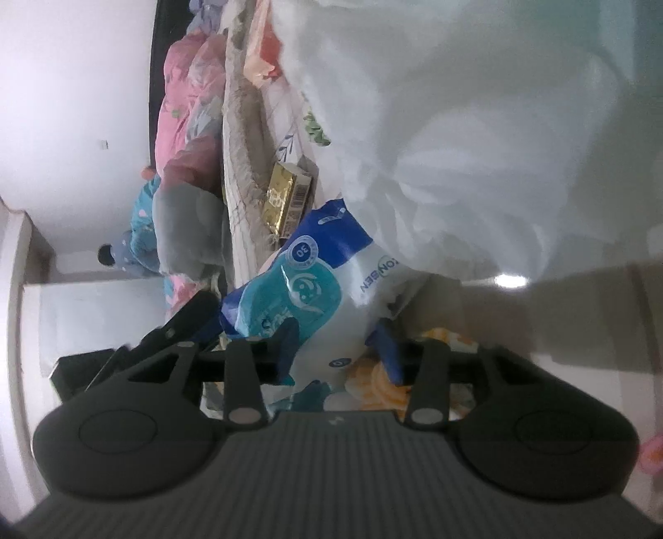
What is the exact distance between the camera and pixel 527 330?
0.116 metres

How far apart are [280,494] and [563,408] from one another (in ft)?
0.201

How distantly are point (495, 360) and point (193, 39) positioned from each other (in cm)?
168.4

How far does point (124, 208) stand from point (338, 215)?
10.976 feet

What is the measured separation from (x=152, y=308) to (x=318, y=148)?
113.68 inches

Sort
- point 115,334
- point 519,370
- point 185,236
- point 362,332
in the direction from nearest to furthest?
point 519,370, point 362,332, point 185,236, point 115,334

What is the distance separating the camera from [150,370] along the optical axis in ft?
0.230

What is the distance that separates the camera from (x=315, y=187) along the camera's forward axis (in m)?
0.282

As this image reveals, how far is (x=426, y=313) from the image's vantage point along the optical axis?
0.571 feet

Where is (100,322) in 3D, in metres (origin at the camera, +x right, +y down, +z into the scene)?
(-2.208, 0.589, 2.217)

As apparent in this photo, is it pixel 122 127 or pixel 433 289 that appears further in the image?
pixel 122 127

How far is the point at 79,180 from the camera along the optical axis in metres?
1.987

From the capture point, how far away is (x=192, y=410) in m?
0.054

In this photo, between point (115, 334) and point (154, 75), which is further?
point (115, 334)

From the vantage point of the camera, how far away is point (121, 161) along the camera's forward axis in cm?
208.9

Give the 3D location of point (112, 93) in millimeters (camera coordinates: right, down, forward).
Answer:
(-1591, -1172, 1505)

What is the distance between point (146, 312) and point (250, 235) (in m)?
2.765

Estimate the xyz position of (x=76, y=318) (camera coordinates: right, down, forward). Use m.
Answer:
(-2.477, 0.563, 2.108)

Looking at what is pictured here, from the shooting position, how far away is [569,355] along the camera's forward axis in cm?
9.7

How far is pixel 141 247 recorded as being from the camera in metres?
1.622

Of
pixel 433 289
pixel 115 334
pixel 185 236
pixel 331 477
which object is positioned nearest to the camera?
pixel 331 477

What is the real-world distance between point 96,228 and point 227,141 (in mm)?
3320

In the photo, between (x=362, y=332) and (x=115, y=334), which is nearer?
(x=362, y=332)
